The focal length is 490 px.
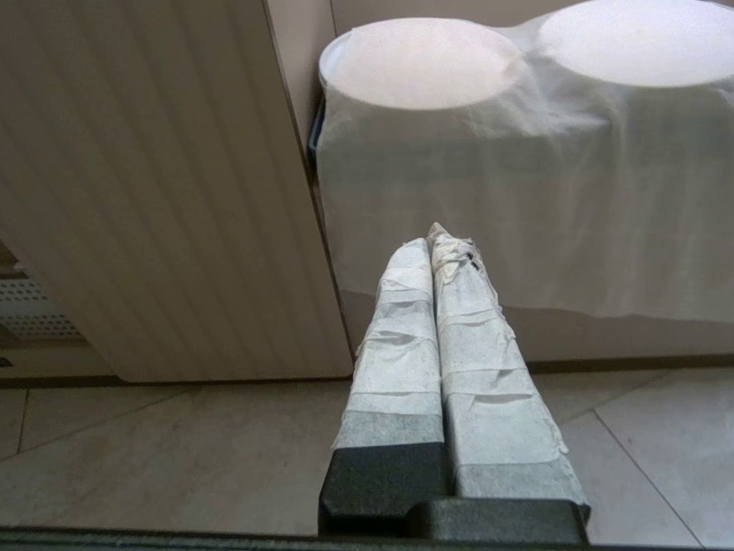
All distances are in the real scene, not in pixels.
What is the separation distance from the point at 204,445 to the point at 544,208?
640mm

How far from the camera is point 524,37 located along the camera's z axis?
0.61 meters

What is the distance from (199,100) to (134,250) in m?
0.24

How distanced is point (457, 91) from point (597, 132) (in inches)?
6.14

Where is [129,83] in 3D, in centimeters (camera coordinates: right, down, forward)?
(-22.6, -18.3, 47.8)

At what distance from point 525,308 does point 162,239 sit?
49.2cm

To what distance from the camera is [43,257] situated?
25.79 inches

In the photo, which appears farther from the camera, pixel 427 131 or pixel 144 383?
pixel 144 383

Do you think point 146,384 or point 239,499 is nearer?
point 239,499

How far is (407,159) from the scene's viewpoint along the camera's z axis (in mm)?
533

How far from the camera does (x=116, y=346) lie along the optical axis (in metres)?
0.79

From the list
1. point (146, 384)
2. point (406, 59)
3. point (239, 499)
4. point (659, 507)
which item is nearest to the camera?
point (406, 59)

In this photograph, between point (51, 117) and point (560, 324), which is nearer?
point (51, 117)

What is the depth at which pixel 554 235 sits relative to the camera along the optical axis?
58.3 centimetres

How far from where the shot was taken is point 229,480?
2.501 feet

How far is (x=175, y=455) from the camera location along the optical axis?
807 mm

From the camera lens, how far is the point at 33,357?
2.860ft

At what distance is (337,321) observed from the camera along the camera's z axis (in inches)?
28.10

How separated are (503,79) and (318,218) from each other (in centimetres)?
26.5

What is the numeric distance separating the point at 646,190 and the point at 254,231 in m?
0.46

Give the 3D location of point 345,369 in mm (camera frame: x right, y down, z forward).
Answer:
(-34, 151, 796)

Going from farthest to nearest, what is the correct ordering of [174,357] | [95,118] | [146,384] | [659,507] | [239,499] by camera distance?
[146,384] → [174,357] → [239,499] → [659,507] → [95,118]

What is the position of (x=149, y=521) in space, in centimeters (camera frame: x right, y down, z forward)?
(-32.7, 37.1, 75.1)
